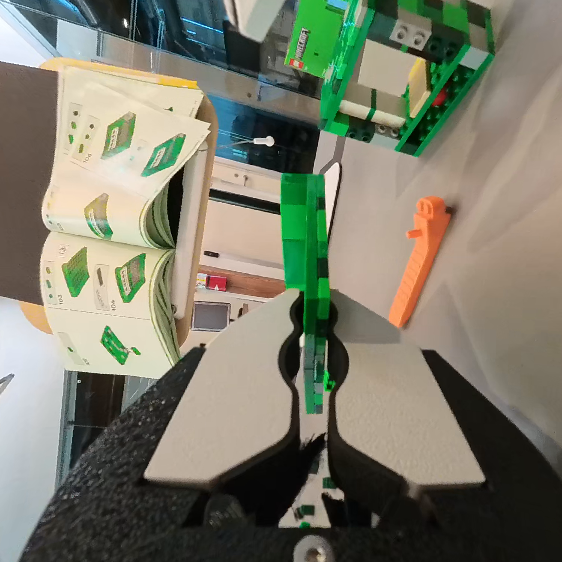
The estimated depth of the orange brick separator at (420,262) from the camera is 0.176 metres.
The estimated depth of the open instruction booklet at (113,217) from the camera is 0.394 metres.
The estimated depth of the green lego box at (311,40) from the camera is 0.494 metres.
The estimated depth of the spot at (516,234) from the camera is 0.123 metres.
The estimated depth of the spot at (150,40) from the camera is 5.163 metres.
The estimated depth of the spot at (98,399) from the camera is 4.187 metres.
